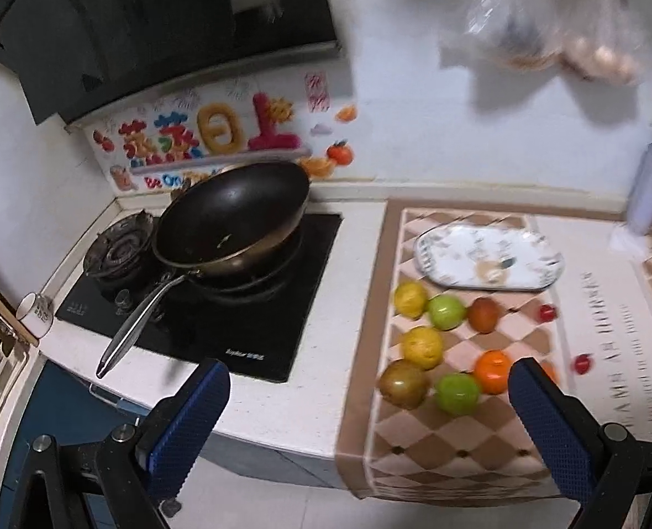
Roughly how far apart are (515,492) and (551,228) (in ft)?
1.782

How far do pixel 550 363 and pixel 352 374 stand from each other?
307 mm

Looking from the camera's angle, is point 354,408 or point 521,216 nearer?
point 354,408

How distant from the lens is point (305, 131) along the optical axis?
2.335 feet

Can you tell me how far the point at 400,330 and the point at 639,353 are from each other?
43.0 centimetres

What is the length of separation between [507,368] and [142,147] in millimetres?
1015

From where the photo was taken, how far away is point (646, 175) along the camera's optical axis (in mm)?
463

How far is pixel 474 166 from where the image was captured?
2.190 ft

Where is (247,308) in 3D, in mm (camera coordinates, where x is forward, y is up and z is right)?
(606, -80, -144)

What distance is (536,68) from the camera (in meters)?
0.440

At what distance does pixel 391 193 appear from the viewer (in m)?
0.760

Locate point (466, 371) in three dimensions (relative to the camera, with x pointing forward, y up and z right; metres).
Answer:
(0.445, -0.158, 0.200)

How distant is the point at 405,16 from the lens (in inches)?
18.79

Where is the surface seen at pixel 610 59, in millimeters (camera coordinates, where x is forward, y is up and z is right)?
(321, 335, 442)

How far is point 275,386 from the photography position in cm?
49.2

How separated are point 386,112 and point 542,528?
135.1 centimetres

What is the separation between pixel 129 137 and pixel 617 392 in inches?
49.66

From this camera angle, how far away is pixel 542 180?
0.637 metres

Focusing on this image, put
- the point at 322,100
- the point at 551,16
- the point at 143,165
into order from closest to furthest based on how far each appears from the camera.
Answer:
the point at 551,16
the point at 322,100
the point at 143,165

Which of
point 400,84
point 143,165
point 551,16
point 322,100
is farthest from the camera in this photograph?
point 143,165

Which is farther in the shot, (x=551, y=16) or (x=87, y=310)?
(x=87, y=310)

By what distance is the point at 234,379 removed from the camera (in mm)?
513

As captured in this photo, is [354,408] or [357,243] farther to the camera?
[357,243]
